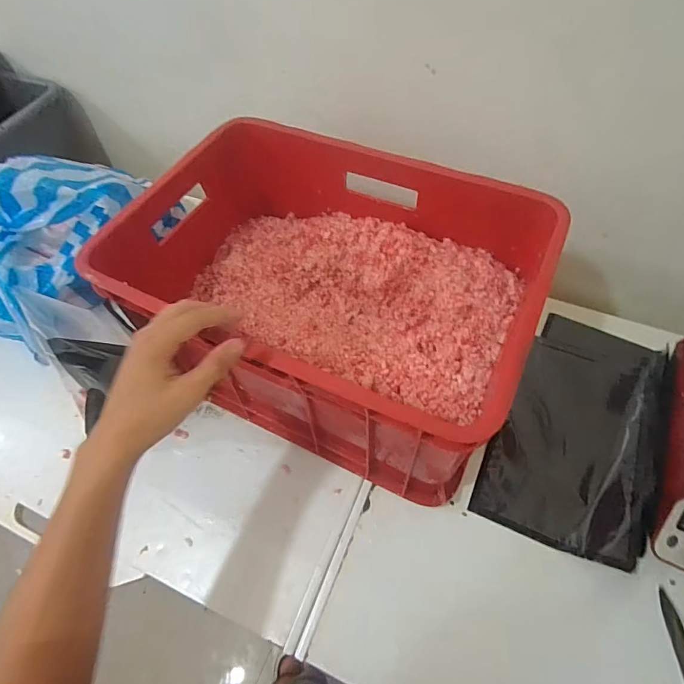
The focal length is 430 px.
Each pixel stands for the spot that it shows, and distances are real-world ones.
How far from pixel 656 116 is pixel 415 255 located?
0.377m

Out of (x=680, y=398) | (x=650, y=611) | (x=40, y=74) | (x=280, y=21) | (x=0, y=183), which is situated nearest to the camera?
(x=650, y=611)

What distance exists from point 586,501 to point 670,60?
1.900 ft

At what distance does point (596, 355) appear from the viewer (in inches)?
28.72

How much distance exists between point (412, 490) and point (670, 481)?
0.317 metres

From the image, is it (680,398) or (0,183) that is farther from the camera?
(0,183)

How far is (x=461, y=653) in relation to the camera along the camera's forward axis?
1.706 feet

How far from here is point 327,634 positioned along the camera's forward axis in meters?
0.522

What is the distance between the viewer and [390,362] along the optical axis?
0.609 m

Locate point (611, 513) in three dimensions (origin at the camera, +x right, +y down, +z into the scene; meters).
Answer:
(0.348, 0.222, 0.559)

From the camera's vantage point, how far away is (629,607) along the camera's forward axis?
500mm

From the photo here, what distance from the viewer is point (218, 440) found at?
26.25 inches

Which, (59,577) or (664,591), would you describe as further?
(664,591)

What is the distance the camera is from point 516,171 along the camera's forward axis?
0.759 meters

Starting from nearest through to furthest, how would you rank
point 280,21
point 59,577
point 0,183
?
1. point 59,577
2. point 0,183
3. point 280,21

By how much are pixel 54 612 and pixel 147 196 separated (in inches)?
18.36

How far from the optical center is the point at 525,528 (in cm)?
56.7

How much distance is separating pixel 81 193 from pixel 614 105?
776 mm

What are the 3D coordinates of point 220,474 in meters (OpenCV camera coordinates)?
(-0.177, 0.193, 0.637)

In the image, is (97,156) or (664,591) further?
(97,156)

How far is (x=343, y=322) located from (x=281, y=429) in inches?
7.77

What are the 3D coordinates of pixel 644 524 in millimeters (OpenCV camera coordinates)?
(373, 225, 532)

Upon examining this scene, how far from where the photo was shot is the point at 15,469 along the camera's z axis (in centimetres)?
68.1
